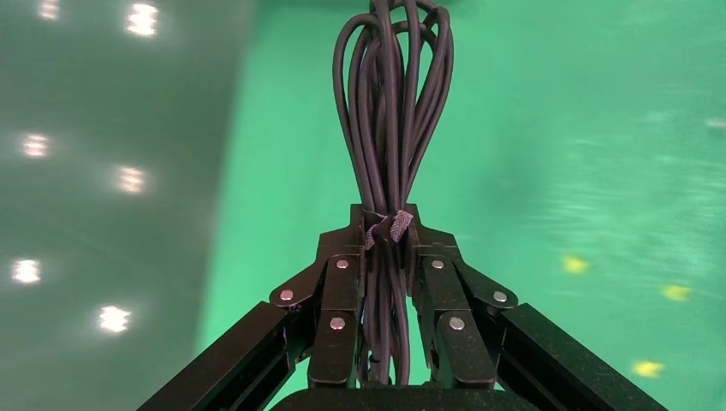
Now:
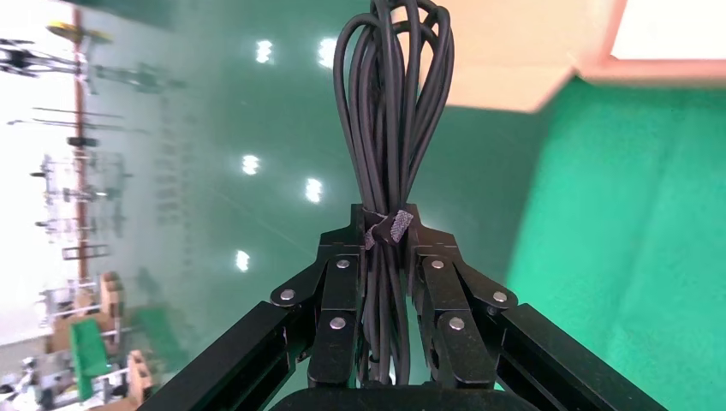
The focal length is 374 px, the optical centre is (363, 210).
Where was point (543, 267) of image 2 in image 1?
[251, 195]
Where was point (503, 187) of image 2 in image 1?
[211, 110]
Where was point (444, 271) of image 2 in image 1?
on the gripper
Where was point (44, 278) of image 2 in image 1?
out of view
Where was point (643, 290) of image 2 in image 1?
[332, 205]
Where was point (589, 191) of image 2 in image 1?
[285, 107]
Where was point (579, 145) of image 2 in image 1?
[274, 58]
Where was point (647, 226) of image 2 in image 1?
[331, 139]
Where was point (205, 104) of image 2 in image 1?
out of view
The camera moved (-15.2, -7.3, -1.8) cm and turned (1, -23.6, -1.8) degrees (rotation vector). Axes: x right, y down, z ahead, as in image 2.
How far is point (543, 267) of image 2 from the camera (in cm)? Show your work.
Same point in image 1: (251, 195)
Lens distortion: small
Without the rotation = (251, 195) rotated by (-1, 23.6, 1.8) degrees = (409, 201)
Disparity in x = 409 - 543 = -134 px
Pixels from centre = 409 - 363 = 46 px
Depth = (focal length * move right - pixels from centre * move ahead) / disparity = (374 * (-15.2) - 46 * (-1.8)) / (-134) = (-5684.8 - (-82.8)) / (-134) = -5602 / (-134) = 41.8 cm
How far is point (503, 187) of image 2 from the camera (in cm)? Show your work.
Same point in image 1: (211, 110)
Lens distortion: small
Without the rotation = (211, 110) rotated by (-1, 23.6, 1.8) degrees = (376, 122)
Disparity in x = 376 - 503 = -127 px
Pixels from centre = 376 - 363 = 13 px
Depth = (focal length * move right - pixels from centre * move ahead) / disparity = (374 * (-15.2) - 13 * (-1.8)) / (-127) = (-5684.8 - (-23.4)) / (-127) = -5661.4 / (-127) = 44.6 cm
